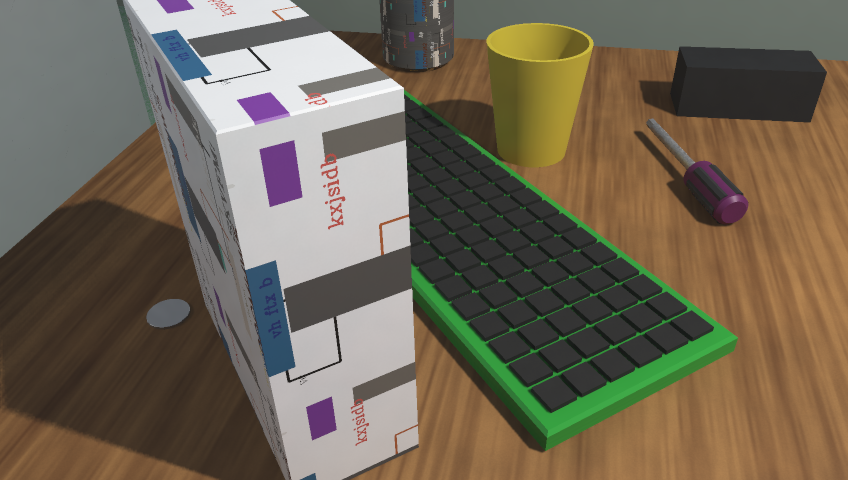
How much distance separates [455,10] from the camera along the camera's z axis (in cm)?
272.4

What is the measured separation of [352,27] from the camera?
2930mm

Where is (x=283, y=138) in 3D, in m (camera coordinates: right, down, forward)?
(-0.044, -0.032, 0.222)

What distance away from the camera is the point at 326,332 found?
27.4 centimetres

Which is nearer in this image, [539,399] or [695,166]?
[539,399]

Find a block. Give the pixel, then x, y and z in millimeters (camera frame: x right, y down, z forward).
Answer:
(747, 84), at (273, -131, 598)

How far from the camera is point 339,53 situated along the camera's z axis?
257mm

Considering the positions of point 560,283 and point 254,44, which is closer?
point 254,44

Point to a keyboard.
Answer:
(539, 291)

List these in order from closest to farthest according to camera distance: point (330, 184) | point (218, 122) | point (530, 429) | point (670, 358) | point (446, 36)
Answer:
1. point (218, 122)
2. point (330, 184)
3. point (530, 429)
4. point (670, 358)
5. point (446, 36)

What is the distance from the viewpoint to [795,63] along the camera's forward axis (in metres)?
0.598

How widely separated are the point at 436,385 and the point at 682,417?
4.96 inches

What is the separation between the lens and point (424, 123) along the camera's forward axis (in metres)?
0.587

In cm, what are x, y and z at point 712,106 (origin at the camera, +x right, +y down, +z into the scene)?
(25.0, -11.6, 61.4)

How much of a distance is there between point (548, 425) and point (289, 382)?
0.429ft

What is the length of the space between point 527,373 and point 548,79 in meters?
0.235

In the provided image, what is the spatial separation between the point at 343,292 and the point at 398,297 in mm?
26

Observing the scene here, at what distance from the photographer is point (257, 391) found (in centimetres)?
32.3

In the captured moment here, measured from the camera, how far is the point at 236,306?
0.967 ft
